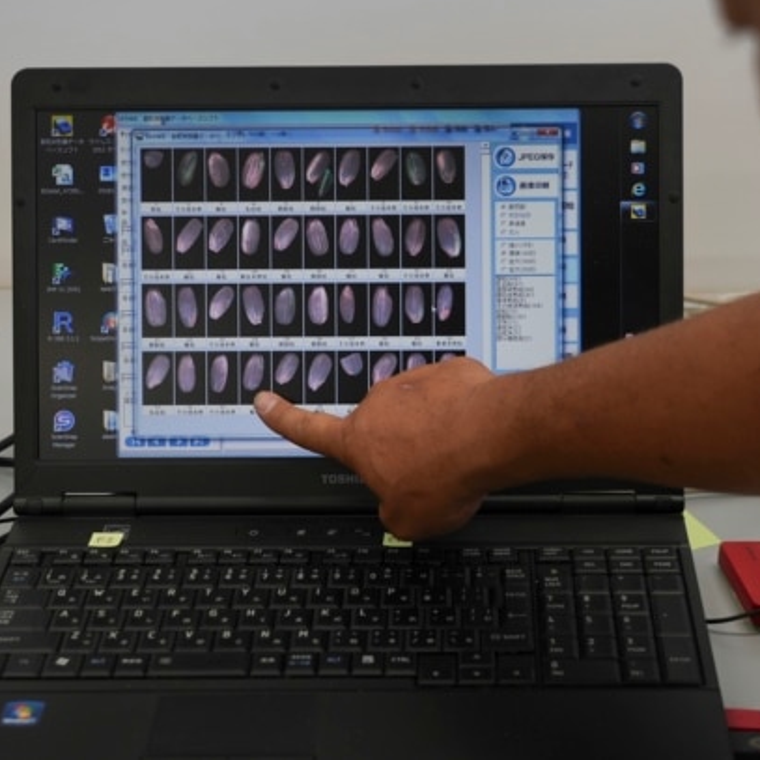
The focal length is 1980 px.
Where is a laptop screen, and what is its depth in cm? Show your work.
Pixel: (322, 239)
Edges: (19, 290), (680, 183)
Apparent size = √((680 - 19)² + (290 - 183)²) = 670 px
Actual size ≈ 36.7 cm
Distance from the camera = focal length · actual size / apparent size = 1980 · 36.7 / 670 = 108.5 cm
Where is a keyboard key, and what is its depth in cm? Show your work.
Pixel: (198, 665)
Edges: (148, 667), (247, 663)
Apparent size = √((247 - 148)² + (667 - 663)²) = 99 px
Actual size ≈ 4.8 cm
Distance from the camera = focal length · actual size / apparent size = 1980 · 4.8 / 99 = 96.0 cm
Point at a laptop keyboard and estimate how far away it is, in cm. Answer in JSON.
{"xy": [344, 615], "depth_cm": 99.1}
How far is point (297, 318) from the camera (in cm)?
109.1
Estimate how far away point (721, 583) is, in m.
1.083
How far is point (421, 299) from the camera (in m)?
1.092
